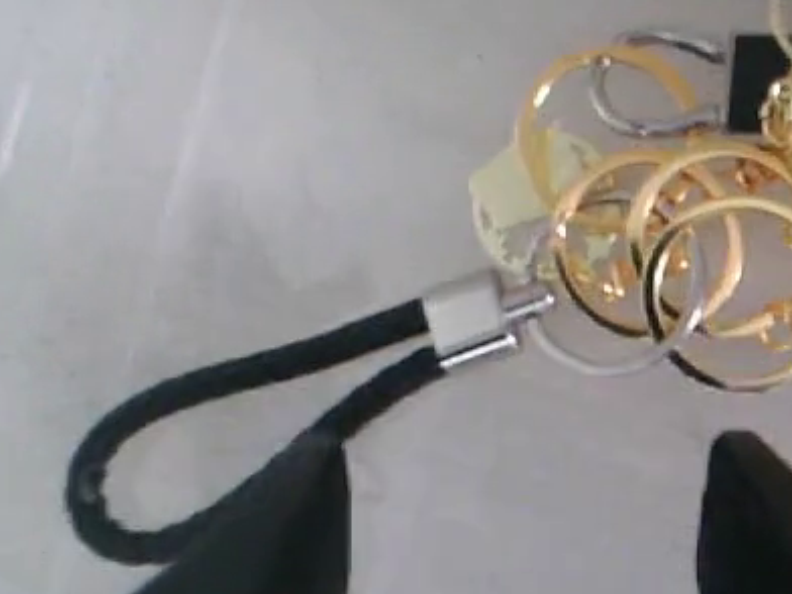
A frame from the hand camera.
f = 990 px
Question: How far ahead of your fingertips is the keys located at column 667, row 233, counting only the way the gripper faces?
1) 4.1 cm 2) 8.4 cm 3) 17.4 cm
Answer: 1

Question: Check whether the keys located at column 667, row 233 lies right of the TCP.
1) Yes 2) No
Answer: 1

